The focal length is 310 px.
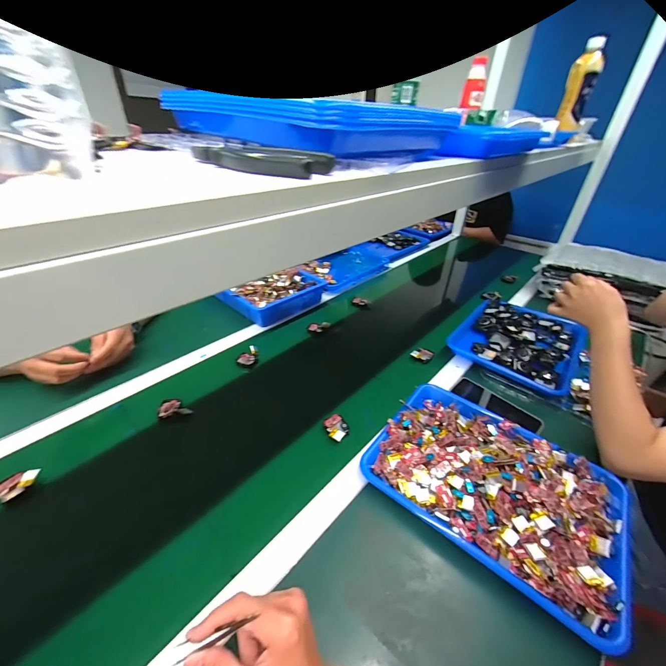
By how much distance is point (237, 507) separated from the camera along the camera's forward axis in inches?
17.58

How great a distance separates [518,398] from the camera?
0.64 metres

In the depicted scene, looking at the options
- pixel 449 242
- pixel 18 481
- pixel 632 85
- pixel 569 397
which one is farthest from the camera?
pixel 449 242

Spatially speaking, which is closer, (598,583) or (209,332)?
(598,583)

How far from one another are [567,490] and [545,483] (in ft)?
0.13

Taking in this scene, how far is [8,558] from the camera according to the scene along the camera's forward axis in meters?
0.43

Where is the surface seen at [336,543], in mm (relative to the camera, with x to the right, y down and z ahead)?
(4, 276, 413)

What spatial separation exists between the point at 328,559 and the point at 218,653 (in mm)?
159

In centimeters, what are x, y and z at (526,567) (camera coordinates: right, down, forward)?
(22.8, 27.8, 37.2)

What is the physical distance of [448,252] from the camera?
1526mm

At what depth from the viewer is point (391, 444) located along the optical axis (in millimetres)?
495

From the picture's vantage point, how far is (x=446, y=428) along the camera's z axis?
1.717ft

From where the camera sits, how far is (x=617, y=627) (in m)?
0.33

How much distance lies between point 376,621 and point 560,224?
1449 mm

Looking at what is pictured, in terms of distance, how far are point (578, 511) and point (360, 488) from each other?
0.29 meters

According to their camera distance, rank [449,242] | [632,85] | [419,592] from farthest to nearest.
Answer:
[449,242], [632,85], [419,592]

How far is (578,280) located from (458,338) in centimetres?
25.0

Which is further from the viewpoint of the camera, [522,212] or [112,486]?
[522,212]

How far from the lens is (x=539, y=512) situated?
16.20 inches

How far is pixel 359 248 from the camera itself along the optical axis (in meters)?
1.27

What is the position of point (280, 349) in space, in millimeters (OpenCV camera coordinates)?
(-128, 39, 759)

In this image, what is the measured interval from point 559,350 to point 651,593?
46.2 centimetres

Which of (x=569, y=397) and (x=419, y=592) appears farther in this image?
(x=569, y=397)
